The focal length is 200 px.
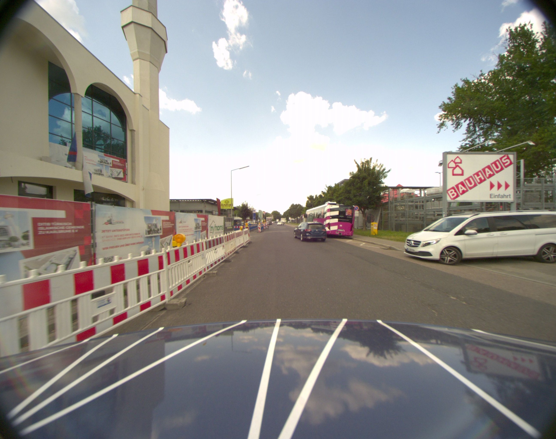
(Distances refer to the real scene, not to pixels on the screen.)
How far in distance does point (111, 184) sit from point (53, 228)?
12.7m

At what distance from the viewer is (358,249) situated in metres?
11.5

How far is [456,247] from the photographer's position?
23.2ft

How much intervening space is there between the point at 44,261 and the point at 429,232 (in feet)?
39.4

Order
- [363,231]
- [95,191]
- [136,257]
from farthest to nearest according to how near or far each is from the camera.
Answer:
[363,231], [95,191], [136,257]

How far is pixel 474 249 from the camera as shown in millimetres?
7046

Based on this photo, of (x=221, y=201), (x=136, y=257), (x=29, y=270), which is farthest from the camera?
(x=221, y=201)

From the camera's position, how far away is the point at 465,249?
278 inches

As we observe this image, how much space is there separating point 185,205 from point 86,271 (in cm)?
2859

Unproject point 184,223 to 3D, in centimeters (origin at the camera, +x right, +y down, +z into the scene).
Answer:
(-400, 7, 824)

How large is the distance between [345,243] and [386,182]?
1784 cm

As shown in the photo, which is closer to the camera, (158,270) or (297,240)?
(158,270)

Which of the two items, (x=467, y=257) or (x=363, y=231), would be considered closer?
(x=467, y=257)

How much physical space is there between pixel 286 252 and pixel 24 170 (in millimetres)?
12347

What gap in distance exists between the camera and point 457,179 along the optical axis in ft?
37.6

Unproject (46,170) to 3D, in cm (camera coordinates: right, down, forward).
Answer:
(-1128, -249, 948)

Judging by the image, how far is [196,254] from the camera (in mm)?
5238

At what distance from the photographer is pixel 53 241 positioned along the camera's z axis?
11.0 feet

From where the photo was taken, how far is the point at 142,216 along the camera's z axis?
223 inches

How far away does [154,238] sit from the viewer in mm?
6143

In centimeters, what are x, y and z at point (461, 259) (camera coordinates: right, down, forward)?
(660, 136, 708)

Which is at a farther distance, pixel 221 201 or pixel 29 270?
pixel 221 201

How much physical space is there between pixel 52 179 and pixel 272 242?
12590 millimetres
